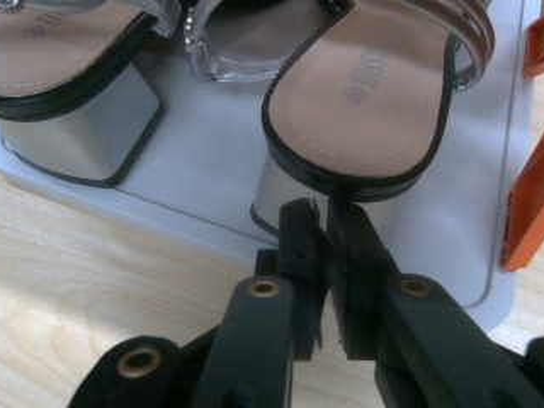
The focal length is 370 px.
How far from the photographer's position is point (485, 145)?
0.165 meters

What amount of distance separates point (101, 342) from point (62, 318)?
0.019 m

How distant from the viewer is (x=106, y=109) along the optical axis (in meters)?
0.139

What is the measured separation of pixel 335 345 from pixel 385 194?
76mm

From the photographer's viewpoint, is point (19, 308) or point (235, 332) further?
point (19, 308)

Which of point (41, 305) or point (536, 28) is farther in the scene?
point (536, 28)

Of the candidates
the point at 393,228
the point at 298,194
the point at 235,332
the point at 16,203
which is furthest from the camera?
the point at 16,203

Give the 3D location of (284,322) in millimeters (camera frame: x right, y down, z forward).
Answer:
(2, 19, 61)

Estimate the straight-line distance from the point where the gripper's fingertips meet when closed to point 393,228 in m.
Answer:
0.050

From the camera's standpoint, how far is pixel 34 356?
0.464ft

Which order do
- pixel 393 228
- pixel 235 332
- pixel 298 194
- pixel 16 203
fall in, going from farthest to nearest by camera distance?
pixel 16 203 → pixel 393 228 → pixel 298 194 → pixel 235 332

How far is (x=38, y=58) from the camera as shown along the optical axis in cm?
12.1

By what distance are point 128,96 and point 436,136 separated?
0.117 metres

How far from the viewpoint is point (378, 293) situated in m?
0.073

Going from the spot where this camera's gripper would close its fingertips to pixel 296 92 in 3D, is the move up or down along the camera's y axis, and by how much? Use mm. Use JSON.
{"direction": "up", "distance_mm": 35}

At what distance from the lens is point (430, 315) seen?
6.2 centimetres

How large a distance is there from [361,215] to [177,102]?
0.421 feet

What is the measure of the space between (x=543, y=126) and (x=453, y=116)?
50 mm

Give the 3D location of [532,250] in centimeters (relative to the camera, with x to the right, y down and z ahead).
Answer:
(9.4, 1.7, 12.9)

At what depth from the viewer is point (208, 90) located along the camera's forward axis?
18.5 cm

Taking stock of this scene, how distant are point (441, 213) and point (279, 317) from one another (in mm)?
112

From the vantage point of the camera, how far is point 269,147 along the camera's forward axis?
9.0 cm

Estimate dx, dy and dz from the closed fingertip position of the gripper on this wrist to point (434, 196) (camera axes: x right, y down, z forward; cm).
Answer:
(5.6, -1.0, 4.1)

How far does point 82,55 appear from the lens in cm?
12.5

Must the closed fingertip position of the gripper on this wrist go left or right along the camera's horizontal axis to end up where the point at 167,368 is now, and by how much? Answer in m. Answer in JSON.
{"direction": "left", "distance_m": 0.028}

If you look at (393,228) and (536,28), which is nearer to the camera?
(393,228)

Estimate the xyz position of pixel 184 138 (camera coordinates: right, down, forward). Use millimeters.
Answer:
(-40, -30, 171)
